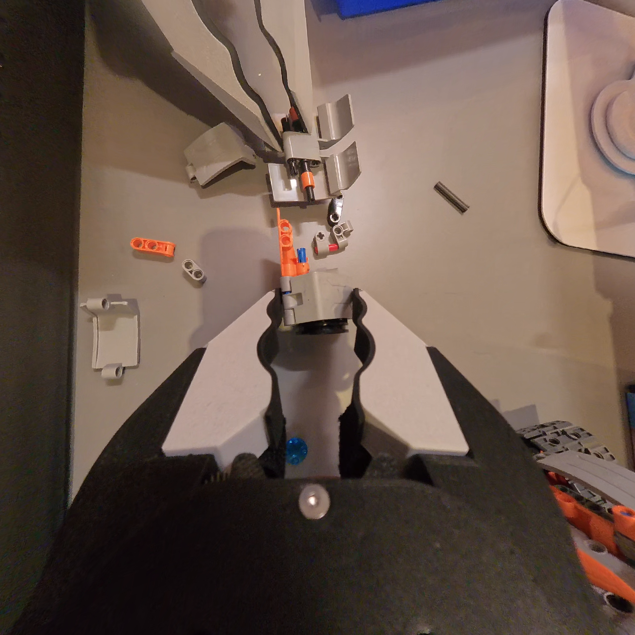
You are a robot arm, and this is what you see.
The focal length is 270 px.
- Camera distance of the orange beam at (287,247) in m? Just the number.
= 0.147
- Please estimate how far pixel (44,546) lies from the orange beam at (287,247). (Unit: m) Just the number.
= 0.201
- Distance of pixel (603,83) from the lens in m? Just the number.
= 0.236
